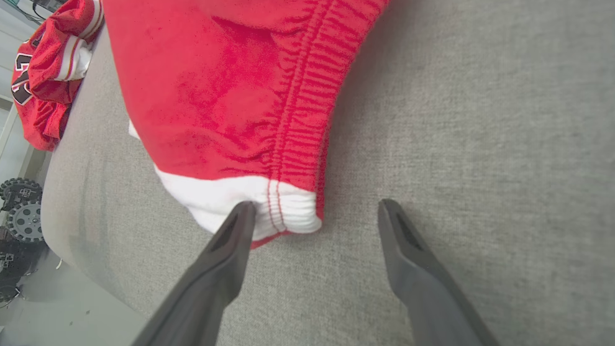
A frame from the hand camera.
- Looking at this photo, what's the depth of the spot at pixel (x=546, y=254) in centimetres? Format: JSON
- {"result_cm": 6.9}
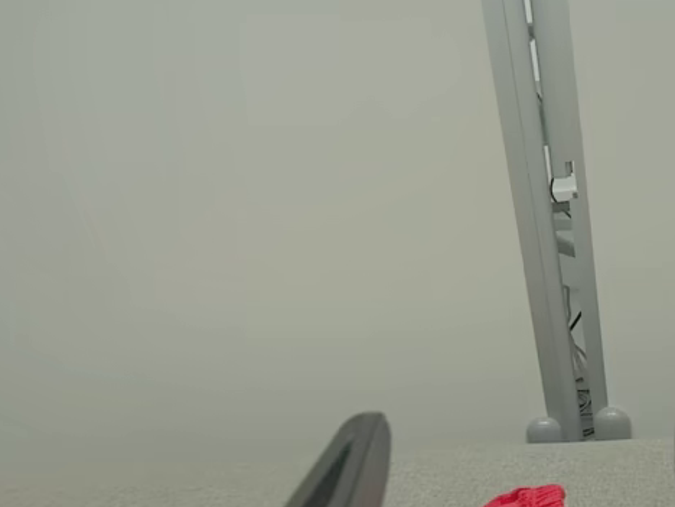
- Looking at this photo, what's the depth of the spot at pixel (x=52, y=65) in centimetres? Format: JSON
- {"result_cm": 79.5}
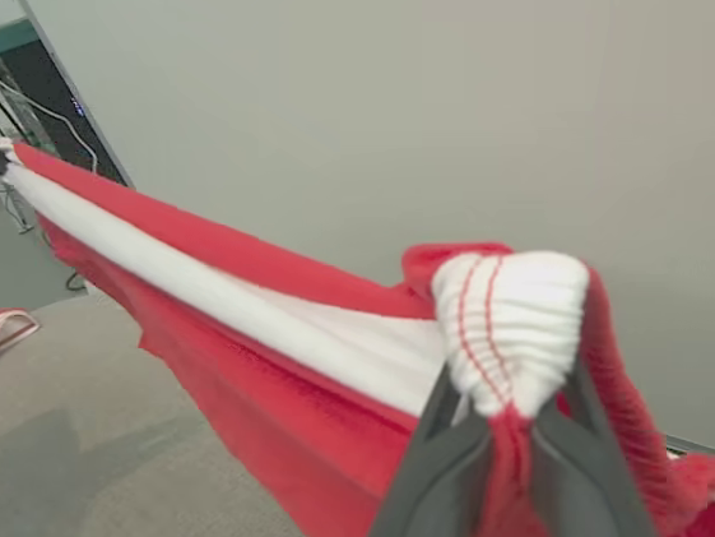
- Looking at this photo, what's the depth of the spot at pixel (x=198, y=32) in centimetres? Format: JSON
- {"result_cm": 71.9}
